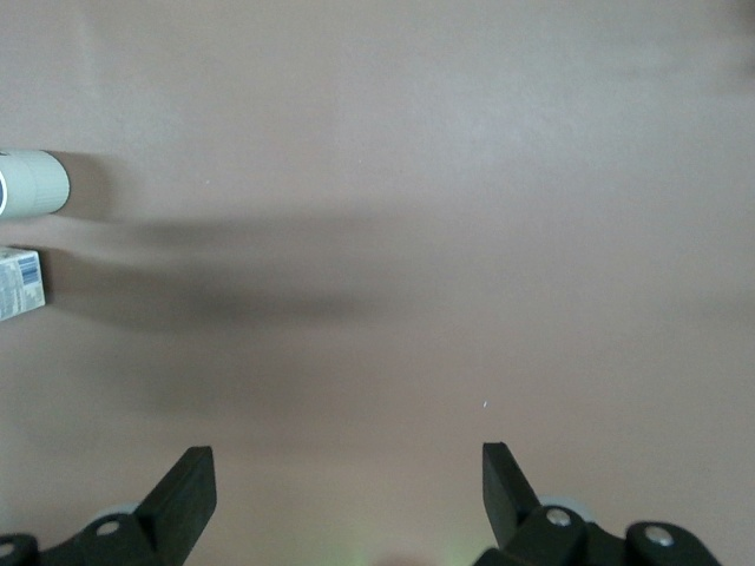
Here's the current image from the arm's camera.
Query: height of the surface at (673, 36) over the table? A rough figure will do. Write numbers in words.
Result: Zero inches
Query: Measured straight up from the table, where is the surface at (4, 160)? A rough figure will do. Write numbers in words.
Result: Three inches
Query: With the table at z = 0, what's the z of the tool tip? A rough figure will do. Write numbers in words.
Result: Fifteen inches
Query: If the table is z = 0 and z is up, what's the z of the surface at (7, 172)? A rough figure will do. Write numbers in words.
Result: Three inches
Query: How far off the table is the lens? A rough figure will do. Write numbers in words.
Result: Twenty-one inches
